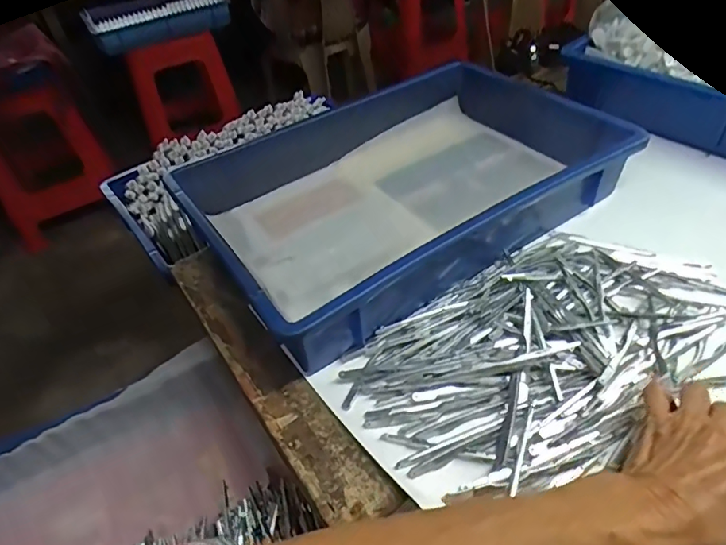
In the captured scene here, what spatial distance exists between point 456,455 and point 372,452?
0.194 ft

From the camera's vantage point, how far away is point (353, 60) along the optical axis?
2.074m

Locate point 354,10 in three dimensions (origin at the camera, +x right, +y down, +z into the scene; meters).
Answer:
(-0.031, -0.974, 1.835)

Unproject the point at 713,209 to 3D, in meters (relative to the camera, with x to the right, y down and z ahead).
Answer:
(0.366, -0.066, 0.514)

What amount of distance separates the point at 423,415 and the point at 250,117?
0.599 metres

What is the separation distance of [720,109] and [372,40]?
172.3 cm

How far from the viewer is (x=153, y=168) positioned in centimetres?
77.6

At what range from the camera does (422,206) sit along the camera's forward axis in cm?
56.1

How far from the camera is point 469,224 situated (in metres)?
0.412

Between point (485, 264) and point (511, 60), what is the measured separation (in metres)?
1.150

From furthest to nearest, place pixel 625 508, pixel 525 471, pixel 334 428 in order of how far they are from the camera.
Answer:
pixel 334 428 → pixel 525 471 → pixel 625 508

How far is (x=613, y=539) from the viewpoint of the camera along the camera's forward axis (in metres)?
0.248

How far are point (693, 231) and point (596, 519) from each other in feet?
1.208

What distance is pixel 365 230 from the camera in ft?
1.711

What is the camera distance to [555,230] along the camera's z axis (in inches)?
20.30

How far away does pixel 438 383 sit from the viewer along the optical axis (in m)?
0.387

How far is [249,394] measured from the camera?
411 mm

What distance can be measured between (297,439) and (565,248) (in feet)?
1.018

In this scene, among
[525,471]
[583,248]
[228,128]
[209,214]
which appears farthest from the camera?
[228,128]

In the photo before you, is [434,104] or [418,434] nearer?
[418,434]

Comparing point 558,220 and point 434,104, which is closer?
point 558,220

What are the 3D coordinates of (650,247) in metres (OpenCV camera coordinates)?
(0.287, -0.025, 0.493)
